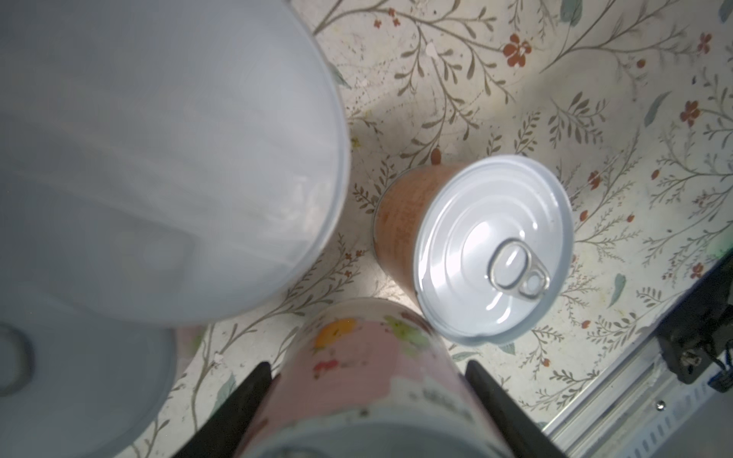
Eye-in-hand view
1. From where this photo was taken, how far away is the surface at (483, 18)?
approximately 151 millimeters
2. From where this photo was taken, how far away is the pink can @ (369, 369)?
approximately 60 millimeters
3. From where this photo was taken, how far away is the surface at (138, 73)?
approximately 48 millimeters
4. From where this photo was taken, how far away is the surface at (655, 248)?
approximately 212 millimeters
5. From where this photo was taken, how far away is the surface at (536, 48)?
approximately 161 millimeters
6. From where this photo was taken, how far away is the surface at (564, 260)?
approximately 113 millimeters
